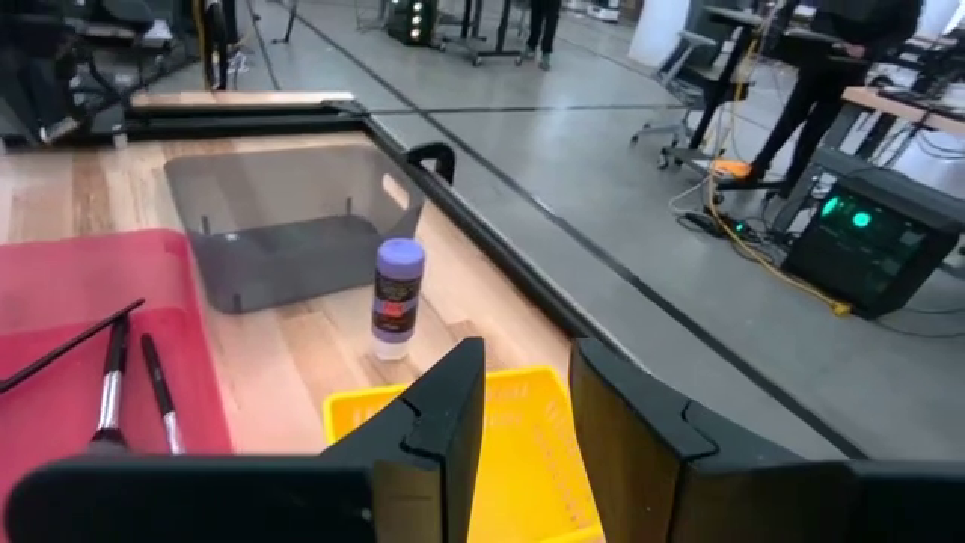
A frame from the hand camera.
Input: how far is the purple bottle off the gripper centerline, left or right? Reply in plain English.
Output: Relative to the jaws, the side-to-side position of the purple bottle is 6.7 cm to the left.
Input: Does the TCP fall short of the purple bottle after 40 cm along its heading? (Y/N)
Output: N
